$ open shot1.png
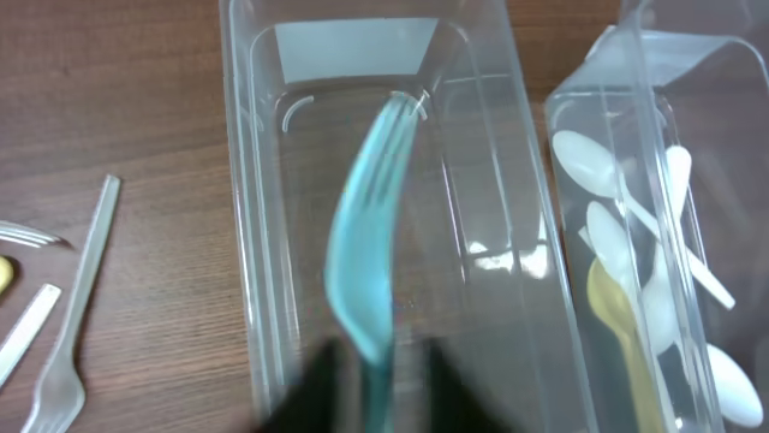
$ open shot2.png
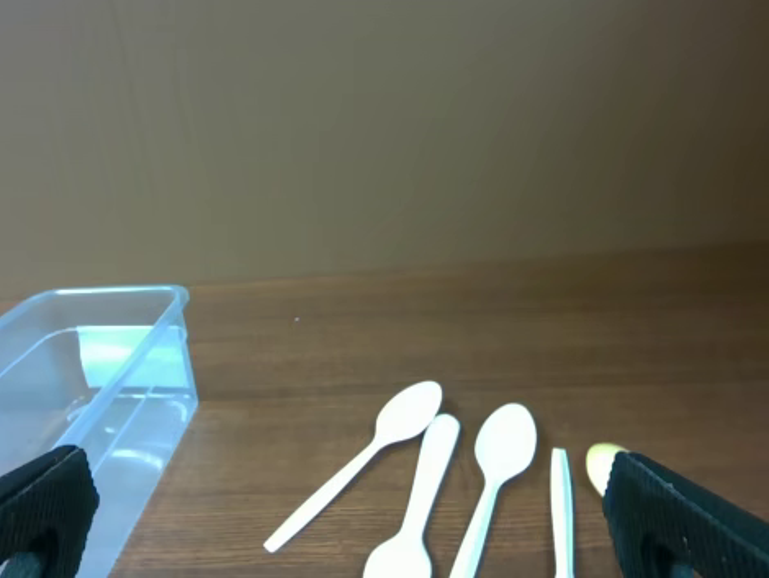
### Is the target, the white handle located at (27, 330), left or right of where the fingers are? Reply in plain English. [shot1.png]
Pretty sure it's left.

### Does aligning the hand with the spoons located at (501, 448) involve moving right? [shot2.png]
Yes.

